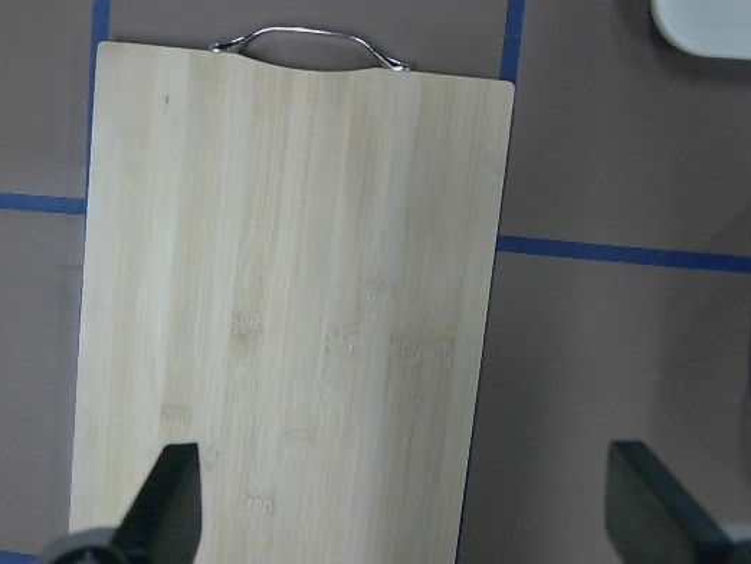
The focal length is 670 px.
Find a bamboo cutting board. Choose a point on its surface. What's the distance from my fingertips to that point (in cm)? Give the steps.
Where the fingertips would meet: at (398, 460), depth ≈ 16.0 cm
Bamboo cutting board: at (301, 307), depth ≈ 40.0 cm
Ahead = object depth - fingertip depth = 40.0 - 16.0 = 24.0 cm
Right of the fingertips ≈ -3.9 cm
Down from the fingertips ≈ -0.6 cm
Total distance = √(ahead² + right² + down²) = √(24.0² + (-3.9)² + (-0.6)²) = 24.3 cm
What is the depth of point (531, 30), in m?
0.386
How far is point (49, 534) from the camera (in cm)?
43.2
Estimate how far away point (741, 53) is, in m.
0.376
